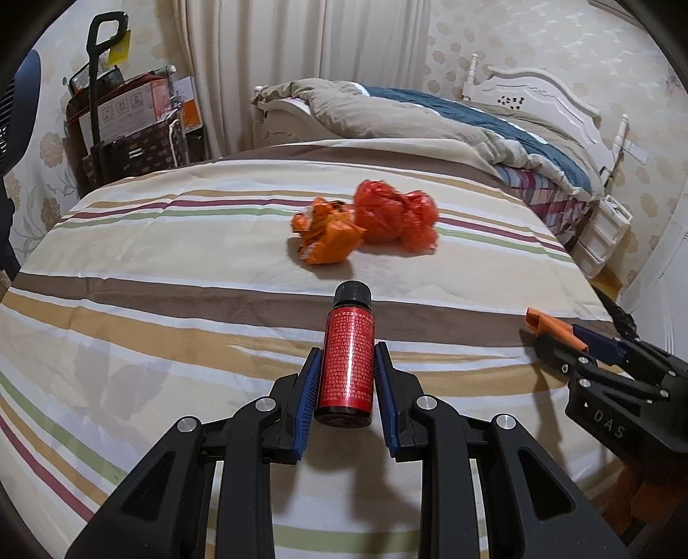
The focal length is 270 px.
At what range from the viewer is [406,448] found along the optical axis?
0.202 feet

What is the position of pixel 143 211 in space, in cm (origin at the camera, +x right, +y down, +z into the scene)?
(-24.3, -9.3, 23.8)

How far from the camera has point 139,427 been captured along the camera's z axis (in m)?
0.097

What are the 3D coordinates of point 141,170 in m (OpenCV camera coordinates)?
(-0.782, -0.454, 0.708)

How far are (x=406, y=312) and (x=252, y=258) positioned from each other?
12.1 cm

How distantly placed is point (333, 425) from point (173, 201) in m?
0.296

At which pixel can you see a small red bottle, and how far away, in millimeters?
(347,366), 100 millimeters

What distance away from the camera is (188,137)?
4.202 feet

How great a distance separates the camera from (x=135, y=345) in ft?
0.428

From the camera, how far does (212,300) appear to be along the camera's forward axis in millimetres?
163

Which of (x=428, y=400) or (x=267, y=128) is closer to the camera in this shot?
(x=428, y=400)

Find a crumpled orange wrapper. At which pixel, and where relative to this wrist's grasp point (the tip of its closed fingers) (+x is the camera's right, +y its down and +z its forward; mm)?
(325, 234), offset (-13, -72, 47)

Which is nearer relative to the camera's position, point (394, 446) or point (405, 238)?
point (394, 446)

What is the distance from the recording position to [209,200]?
25.2 cm

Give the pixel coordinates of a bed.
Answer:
[473, 125]

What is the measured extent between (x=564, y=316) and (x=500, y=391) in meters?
0.118

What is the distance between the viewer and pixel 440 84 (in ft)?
6.375

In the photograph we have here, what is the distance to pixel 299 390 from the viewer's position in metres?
0.083

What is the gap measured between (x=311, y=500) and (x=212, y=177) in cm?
35.1

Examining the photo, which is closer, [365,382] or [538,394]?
[365,382]
